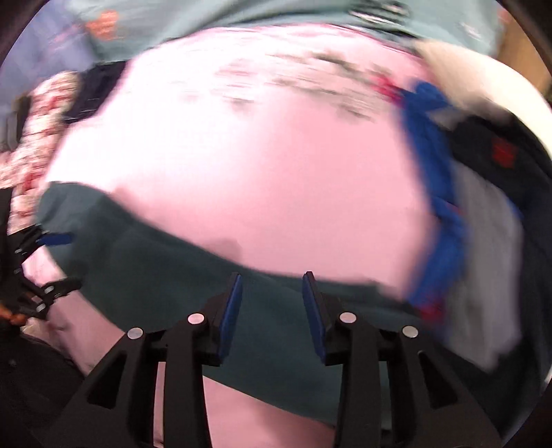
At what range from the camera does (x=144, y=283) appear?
0.672 feet

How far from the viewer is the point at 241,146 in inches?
9.97

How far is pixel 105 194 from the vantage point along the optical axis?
26.5cm

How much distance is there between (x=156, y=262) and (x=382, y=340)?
228 millimetres

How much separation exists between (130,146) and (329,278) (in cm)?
38.2

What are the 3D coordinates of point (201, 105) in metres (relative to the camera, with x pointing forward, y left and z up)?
(0.294, 0.120, 0.196)

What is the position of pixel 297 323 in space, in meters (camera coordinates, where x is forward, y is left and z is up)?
(0.169, -0.020, -0.085)

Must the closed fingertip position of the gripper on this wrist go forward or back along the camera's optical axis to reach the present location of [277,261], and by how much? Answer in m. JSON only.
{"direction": "forward", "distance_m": 0.074}

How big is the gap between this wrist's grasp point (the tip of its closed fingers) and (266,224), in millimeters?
95

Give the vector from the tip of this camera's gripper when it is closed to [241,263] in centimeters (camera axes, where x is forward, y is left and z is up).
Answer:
(7.7, 3.3, -0.2)

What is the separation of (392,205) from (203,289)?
0.22 m

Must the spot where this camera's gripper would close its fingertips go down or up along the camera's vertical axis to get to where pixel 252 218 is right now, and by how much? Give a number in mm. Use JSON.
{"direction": "up", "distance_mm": 43}

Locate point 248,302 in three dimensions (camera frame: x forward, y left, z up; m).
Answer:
(0.183, 0.023, -0.070)

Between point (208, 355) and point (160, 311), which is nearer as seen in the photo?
point (208, 355)

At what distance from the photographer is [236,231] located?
218mm

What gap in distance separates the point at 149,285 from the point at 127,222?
0.10 m

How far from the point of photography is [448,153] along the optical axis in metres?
0.19

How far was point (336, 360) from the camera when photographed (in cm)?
6.2

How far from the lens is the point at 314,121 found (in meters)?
0.25

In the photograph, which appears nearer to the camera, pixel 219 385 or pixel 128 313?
pixel 219 385

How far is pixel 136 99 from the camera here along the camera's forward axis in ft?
1.14

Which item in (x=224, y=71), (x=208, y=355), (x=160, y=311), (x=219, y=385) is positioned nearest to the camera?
(x=208, y=355)

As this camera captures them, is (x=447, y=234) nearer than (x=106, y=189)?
Yes

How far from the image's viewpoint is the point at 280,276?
0.20m

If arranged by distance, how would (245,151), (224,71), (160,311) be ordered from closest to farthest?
1. (160,311)
2. (245,151)
3. (224,71)

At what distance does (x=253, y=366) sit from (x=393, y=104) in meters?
0.38
